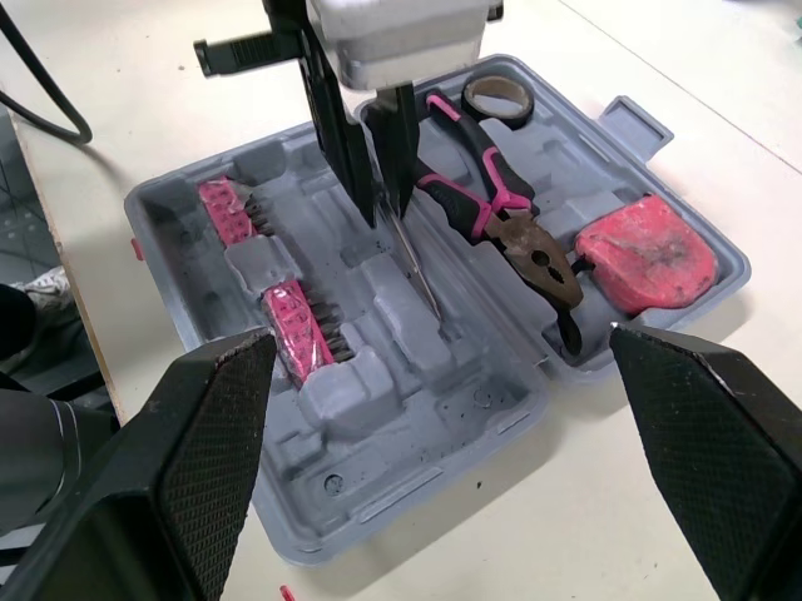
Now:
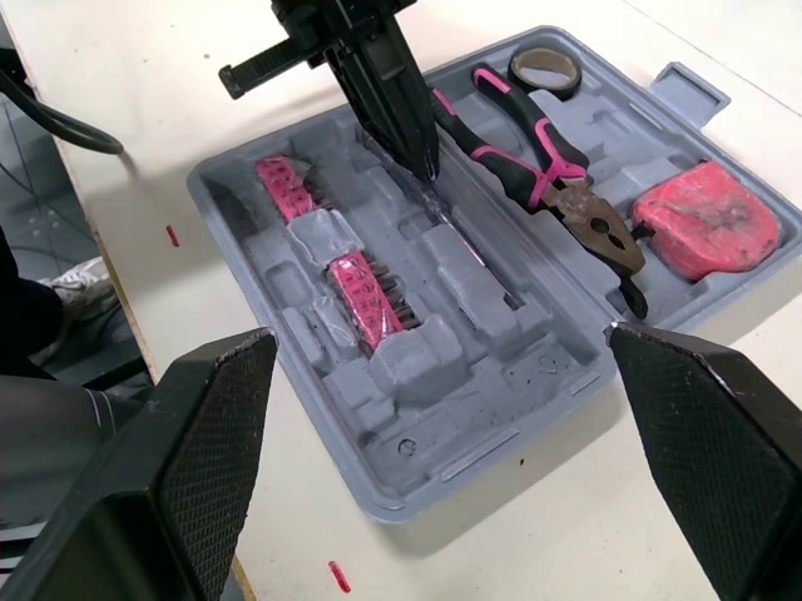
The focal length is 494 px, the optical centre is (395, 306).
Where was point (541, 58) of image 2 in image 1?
[495, 86]
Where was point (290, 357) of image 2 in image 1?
hidden
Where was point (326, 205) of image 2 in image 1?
[266, 231]
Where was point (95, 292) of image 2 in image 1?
[69, 297]
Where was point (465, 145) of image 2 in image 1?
[412, 173]
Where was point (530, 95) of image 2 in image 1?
[481, 124]
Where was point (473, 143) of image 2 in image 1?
[420, 171]
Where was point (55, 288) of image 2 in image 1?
[28, 292]
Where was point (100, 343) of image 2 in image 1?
[73, 350]
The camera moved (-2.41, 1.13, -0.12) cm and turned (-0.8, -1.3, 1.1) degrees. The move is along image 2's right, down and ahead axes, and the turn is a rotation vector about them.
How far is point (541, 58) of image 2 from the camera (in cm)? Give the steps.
In image 1: (495, 86)
Lens distortion: small
With the camera's turn undone = (495, 86) rotated by (0.8, 1.3, -1.1) degrees = (503, 75)
Shift in x = 503 − 541 = -38 px
Pixels from centre = 503 − 395 = 108 px
Depth = (focal length × move right − pixels from centre × move ahead) ÷ shift = (494 × (-2.41) − 108 × (-0.12)) ÷ (-38) = (-1190.54 − (-12.96)) ÷ (-38) = -1177.58 ÷ (-38) = 31.0 cm
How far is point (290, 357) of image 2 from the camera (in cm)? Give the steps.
In image 1: hidden, so can't triangulate
Depth by eye ≈ 20.6 cm
